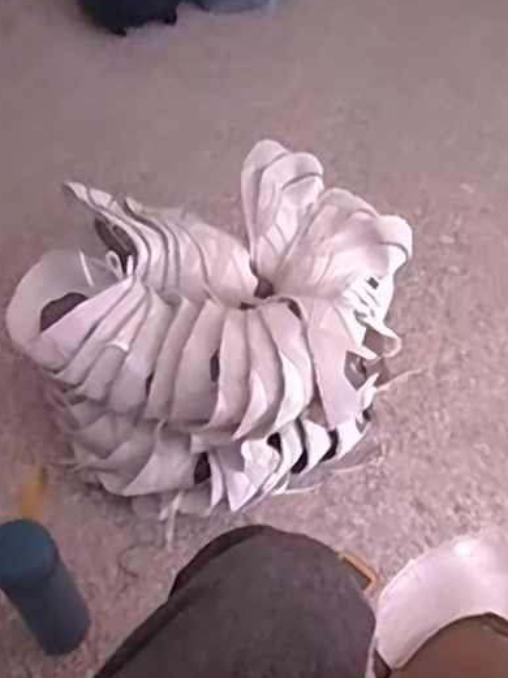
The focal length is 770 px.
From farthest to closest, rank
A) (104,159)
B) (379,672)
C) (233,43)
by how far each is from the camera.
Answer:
(233,43) > (104,159) > (379,672)

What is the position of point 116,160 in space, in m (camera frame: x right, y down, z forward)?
(-0.225, -0.292, 1.245)

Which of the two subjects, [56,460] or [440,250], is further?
[440,250]

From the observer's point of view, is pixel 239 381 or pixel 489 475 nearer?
pixel 239 381

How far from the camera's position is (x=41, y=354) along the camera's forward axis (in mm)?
817

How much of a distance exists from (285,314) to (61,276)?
26.4cm

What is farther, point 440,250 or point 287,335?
point 440,250

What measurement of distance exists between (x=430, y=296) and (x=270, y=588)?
30.13 inches

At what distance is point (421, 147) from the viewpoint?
1.298 m

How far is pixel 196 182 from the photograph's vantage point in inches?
47.93

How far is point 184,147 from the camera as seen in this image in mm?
1267

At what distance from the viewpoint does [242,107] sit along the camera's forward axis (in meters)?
1.285

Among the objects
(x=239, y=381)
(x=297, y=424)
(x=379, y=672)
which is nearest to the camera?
(x=379, y=672)

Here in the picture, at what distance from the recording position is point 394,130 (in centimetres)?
132.5

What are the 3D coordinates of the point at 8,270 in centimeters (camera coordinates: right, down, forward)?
(-36.7, -10.3, 113.4)

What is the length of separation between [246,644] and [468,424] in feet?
2.148

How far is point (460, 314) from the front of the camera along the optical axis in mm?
1113

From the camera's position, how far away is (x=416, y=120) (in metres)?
1.343

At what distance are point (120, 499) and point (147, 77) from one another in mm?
713

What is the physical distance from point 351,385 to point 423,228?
50.4 centimetres

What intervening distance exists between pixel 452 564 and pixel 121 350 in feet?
1.364

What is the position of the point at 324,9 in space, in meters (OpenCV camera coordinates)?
(0.143, -0.666, 1.550)

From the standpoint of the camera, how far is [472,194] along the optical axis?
1.240 m
